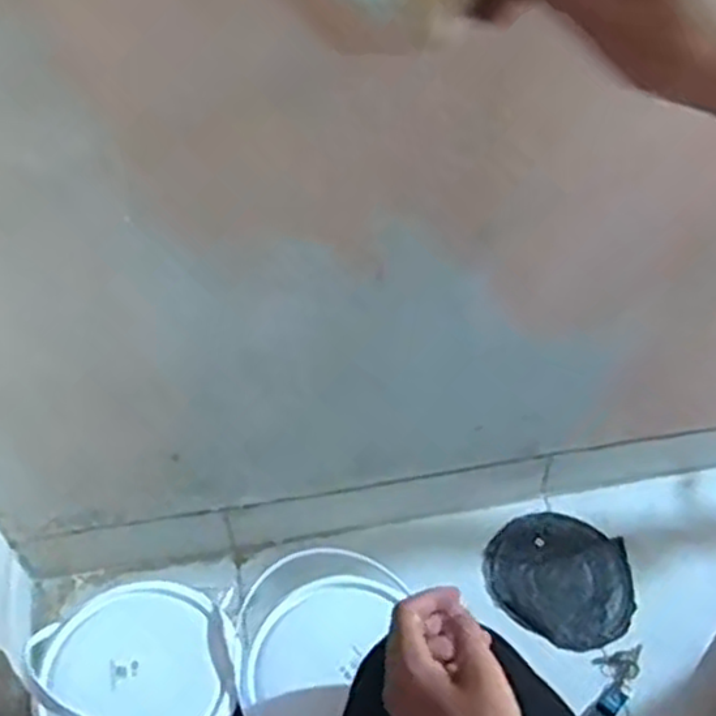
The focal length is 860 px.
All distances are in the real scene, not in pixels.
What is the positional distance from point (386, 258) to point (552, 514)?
49.1cm

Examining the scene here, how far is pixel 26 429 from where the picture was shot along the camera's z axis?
0.831 meters

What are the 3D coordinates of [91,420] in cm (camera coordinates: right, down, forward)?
(-25.7, 6.0, 84.1)

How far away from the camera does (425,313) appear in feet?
2.714

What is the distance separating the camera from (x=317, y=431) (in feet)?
3.061

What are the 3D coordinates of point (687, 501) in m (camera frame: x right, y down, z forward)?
(0.424, 0.184, 1.110)

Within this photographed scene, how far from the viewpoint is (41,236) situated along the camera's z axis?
2.236 ft

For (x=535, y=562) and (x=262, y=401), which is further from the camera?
(x=535, y=562)

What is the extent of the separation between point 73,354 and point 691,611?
2.413ft

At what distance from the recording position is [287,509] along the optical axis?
1039 mm

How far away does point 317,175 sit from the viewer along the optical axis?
27.19 inches

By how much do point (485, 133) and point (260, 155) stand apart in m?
0.183

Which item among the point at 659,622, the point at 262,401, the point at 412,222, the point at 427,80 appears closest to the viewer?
the point at 427,80

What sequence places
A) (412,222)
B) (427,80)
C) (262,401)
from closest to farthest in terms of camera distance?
(427,80) < (412,222) < (262,401)

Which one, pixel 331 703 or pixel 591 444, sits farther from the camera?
pixel 591 444

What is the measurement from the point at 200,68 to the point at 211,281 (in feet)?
0.628

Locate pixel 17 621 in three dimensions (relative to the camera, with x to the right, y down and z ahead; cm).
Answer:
(-36.9, 28.5, 96.0)

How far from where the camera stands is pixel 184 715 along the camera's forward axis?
76.6cm

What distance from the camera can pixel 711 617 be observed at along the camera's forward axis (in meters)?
0.990

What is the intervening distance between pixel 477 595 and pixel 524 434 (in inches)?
7.64

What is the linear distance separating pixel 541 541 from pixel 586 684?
0.172m

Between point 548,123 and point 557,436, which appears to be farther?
point 557,436

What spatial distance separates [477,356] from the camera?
2.964 ft
